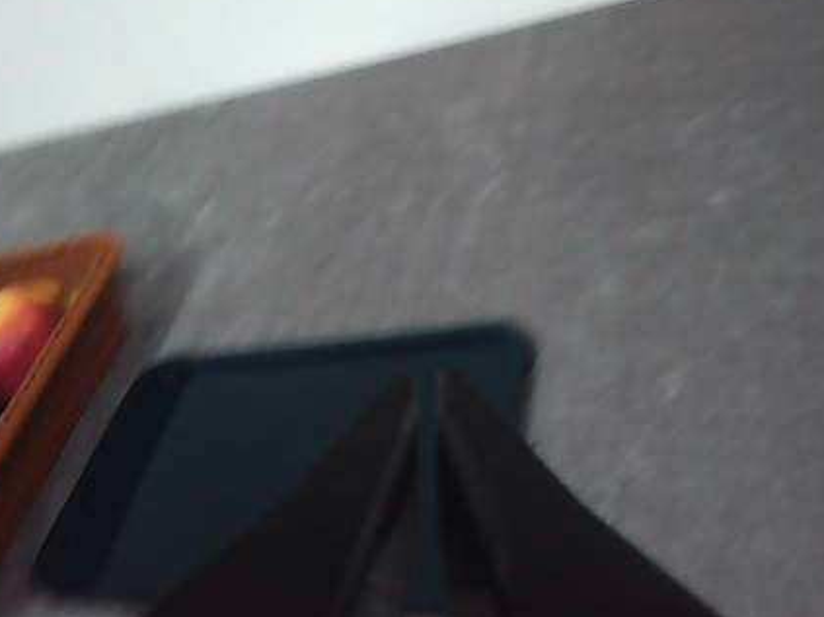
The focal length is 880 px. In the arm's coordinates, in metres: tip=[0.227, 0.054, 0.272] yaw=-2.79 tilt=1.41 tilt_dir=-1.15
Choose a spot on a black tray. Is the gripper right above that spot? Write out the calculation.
Black tray: pixel (271, 464)
Where the gripper would land: below the image
Gap right in the image ≈ -0.190 m
Gap up in the image ≈ 0.237 m
Image right, in the arm's axes = (cos(yaw), sin(yaw)) = (cos(-2.79), sin(-2.79)) = (-0.939, -0.344)
Image up, in the arm's axes = (-sin(yaw), cos(yaw)) = (0.344, -0.939)
Move = gap right * image right + gap up * image up = -0.190 * (-0.939, -0.344) + 0.237 * (0.344, -0.939) = (0.260, -0.157) m
Target = tip + move = (0.227, 0.054) + (0.260, -0.157) = (0.487, -0.103) m
Length of the move = sqrt(0.260^2 + (-0.157)^2) = 0.304 m
Lined up (within 0.02 m)? 0.304 >= 0.02, so no
